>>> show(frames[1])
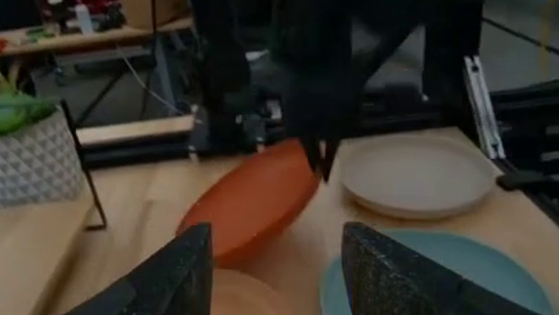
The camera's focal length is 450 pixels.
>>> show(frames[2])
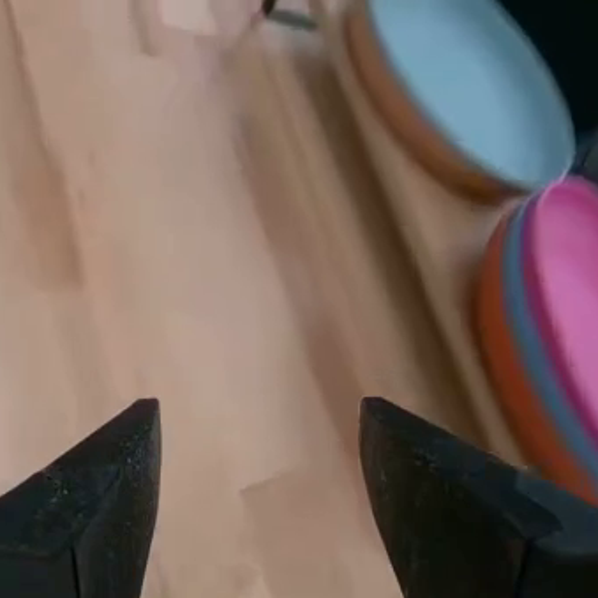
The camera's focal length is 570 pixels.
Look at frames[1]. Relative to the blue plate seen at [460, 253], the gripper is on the left.
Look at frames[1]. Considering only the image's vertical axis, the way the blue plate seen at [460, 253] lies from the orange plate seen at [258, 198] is down.
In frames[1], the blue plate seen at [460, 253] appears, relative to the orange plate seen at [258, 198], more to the right.
